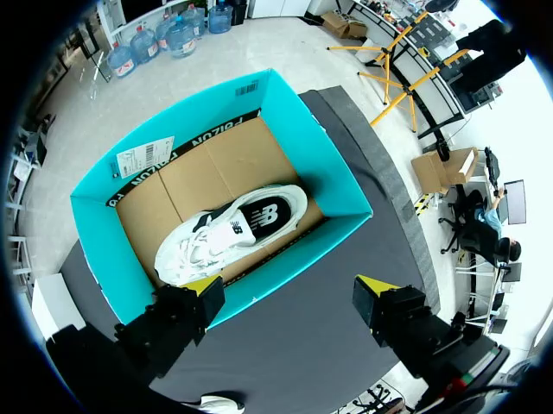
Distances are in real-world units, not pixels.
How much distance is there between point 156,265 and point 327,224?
31.9cm

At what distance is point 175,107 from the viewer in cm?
18.6

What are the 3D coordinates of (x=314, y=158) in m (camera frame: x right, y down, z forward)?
(0.042, -0.089, 0.286)

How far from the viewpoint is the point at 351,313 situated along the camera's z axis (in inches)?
15.45

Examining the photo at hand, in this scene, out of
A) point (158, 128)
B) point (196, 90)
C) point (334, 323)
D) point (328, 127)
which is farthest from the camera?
point (196, 90)

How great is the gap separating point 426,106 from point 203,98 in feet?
9.226

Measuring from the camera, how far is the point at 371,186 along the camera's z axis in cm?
43.5

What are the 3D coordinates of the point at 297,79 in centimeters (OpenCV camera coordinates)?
(7.1, -117.3, 129.1)

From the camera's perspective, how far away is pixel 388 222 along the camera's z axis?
1.449 feet

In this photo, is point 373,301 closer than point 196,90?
Yes

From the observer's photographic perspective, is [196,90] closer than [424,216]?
Yes

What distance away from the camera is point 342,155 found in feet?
1.379

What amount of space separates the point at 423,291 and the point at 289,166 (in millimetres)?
622

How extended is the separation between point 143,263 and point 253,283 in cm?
25.3

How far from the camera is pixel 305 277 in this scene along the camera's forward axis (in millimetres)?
369

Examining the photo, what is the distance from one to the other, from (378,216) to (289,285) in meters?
0.283

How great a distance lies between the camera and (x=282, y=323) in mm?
347

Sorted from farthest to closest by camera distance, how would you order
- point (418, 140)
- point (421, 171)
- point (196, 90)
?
point (418, 140) → point (421, 171) → point (196, 90)

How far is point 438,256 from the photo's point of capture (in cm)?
158.5

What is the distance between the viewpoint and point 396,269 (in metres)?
0.440

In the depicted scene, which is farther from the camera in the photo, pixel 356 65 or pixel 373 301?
pixel 356 65

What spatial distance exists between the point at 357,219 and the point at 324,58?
2.060m

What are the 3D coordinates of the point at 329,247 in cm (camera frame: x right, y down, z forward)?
(5.0, 4.4, 21.9)
